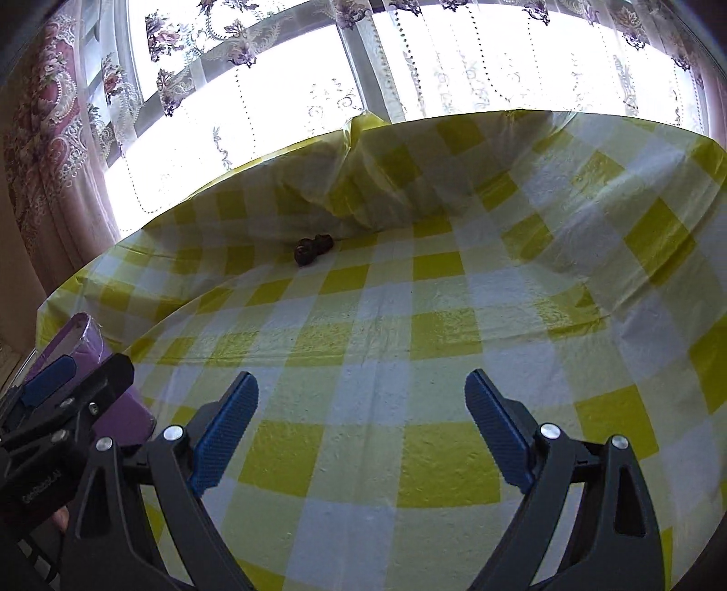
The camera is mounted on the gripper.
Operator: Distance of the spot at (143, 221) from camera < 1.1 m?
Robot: yes
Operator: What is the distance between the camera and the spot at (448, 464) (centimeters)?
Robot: 13.5
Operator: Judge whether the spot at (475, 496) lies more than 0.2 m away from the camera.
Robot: no
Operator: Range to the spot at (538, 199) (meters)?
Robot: 0.269
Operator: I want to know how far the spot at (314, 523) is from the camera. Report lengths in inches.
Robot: 4.8
